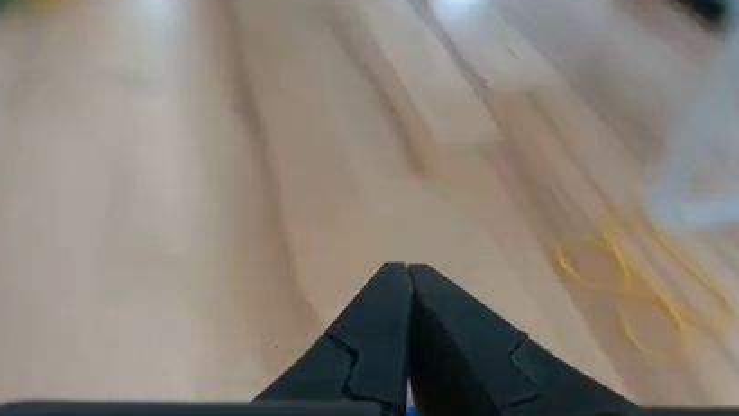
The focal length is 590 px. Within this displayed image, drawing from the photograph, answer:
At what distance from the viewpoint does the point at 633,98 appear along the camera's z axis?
381 millimetres

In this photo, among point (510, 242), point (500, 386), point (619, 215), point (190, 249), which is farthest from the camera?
point (619, 215)

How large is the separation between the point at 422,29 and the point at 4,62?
274mm

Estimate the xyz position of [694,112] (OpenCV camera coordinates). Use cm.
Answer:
(14.0, -4.1, 25.1)

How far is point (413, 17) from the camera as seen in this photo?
43.7 centimetres

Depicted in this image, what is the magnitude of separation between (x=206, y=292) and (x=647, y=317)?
7.25 inches

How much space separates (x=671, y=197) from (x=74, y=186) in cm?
28.1

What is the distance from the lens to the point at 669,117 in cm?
36.7

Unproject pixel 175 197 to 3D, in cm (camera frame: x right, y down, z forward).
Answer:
(-9.1, -0.5, 27.2)

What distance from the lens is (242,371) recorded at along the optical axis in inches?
8.34

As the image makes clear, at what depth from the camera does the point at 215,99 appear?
1.092 ft

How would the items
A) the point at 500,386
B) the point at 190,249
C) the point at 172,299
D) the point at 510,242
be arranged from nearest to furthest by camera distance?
the point at 500,386 < the point at 172,299 < the point at 190,249 < the point at 510,242

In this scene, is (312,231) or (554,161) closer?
(312,231)

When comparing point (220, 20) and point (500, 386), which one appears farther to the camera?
point (220, 20)

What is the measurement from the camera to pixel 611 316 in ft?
0.811

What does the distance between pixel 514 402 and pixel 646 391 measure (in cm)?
19.2

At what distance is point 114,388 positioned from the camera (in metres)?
0.202

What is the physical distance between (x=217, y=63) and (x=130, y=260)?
0.162 metres

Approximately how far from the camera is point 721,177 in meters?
0.328

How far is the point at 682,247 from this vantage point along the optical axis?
28.3 cm

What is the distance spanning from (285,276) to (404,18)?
26.0cm

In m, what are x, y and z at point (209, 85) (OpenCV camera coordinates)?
(-0.095, -0.073, 0.343)

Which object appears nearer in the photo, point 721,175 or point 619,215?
point 619,215
